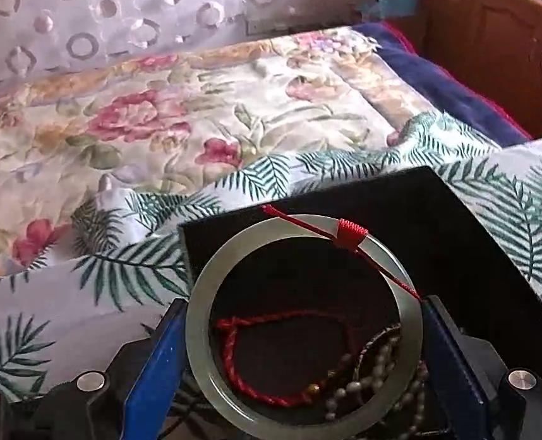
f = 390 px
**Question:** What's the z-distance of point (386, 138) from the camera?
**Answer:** 785 mm.

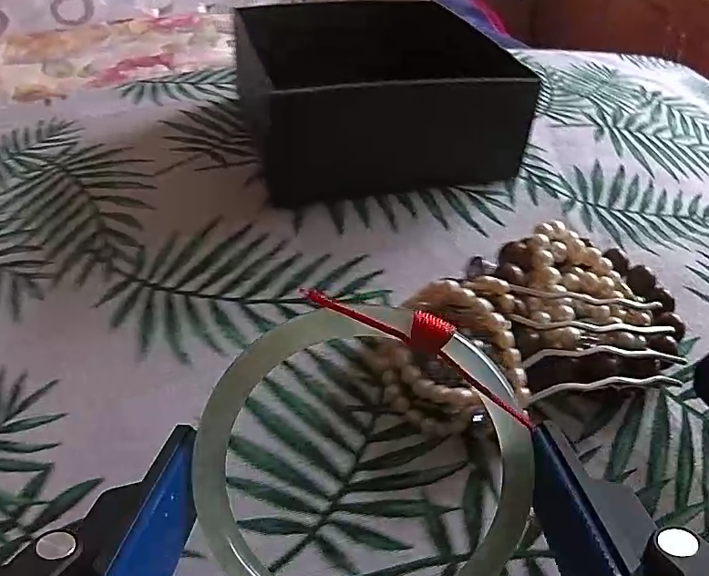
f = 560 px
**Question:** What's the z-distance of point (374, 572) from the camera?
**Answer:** 137 mm.

